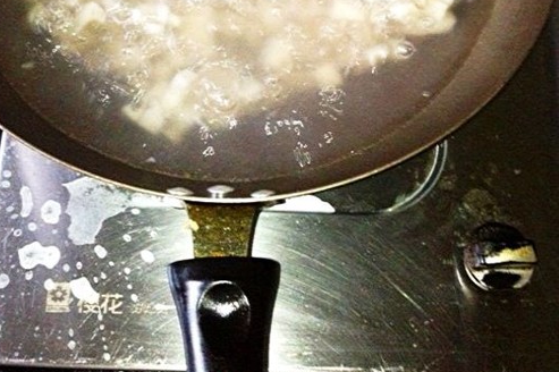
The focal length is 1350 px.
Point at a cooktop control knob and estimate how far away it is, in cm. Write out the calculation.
Position in the image: (499, 258)
Endpoints: (465, 246), (533, 270)
Apparent size = sqrt((533 - 465)^2 + (270 - 246)^2) = 72 px
Real size ≈ 4.2 cm
Distance = focal length * real size / apparent size = 1350 * 4.2 / 72 = 78.8 cm
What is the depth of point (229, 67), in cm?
79.2
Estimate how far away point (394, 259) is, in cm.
80.2
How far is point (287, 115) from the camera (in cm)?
77.7
